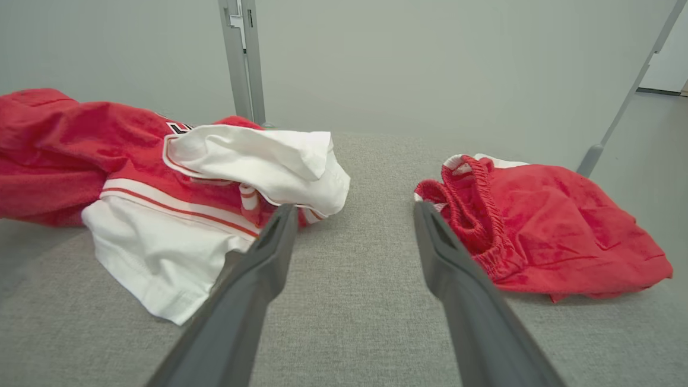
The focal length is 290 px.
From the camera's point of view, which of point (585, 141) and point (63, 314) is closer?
point (63, 314)

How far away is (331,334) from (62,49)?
0.91 m

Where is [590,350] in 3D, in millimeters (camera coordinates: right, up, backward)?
(166, -106, -191)

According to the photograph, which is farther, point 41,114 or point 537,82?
point 537,82

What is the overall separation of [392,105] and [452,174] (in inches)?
19.99

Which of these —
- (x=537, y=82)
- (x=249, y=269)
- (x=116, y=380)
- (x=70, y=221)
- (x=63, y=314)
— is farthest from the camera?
(x=537, y=82)

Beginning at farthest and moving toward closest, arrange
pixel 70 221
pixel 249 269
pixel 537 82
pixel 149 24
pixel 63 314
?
pixel 537 82
pixel 149 24
pixel 70 221
pixel 63 314
pixel 249 269

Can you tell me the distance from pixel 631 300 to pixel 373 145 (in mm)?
312

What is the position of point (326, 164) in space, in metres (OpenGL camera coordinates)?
(-0.013, 0.022, -0.222)

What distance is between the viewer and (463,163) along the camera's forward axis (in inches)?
10.86

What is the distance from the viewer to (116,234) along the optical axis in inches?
8.55

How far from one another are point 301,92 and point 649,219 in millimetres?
1701

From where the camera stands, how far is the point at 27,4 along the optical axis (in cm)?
59.1

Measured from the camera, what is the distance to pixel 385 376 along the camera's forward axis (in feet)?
0.56

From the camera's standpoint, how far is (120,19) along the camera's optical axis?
0.62 meters

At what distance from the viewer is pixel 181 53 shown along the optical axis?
66.5cm

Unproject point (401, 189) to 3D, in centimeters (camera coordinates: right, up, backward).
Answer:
(6.4, 0.4, -32.2)

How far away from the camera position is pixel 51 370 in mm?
159

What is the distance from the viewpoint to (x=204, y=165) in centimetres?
19.0

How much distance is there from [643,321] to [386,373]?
207mm

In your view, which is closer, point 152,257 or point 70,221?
point 152,257

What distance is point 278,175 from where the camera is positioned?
20.6 cm

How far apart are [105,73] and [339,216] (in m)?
0.77
